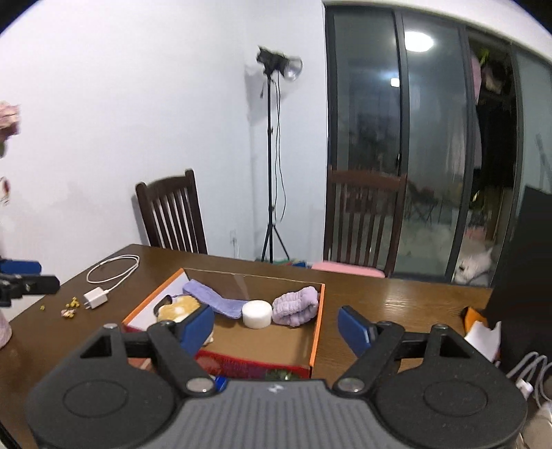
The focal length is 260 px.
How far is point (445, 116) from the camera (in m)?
1.50
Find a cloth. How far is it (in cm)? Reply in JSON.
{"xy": [294, 309], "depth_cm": 48.6}
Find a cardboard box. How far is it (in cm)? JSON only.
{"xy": [271, 353], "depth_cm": 43.4}
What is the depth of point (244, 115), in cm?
177.4
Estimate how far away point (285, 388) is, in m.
0.06
